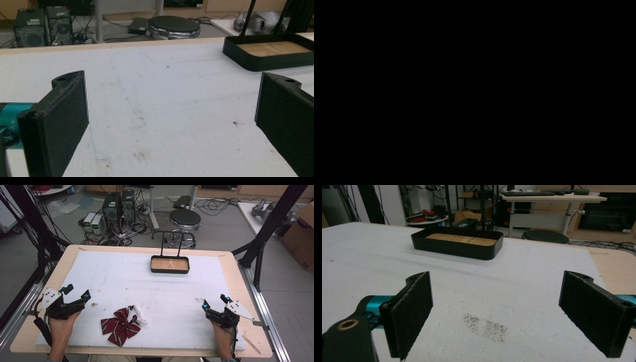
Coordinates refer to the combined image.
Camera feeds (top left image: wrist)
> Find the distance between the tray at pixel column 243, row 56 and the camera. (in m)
The tray at pixel column 243, row 56 sits about 0.415m away.
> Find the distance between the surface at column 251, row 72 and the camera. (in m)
Approximately 0.410m.
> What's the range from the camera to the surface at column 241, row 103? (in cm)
Close to 32.5cm.
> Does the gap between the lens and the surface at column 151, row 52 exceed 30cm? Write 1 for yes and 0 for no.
1
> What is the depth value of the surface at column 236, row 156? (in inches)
It's roughly 9.6in from the lens.
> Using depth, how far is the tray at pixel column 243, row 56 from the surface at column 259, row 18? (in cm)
approx 244.5cm
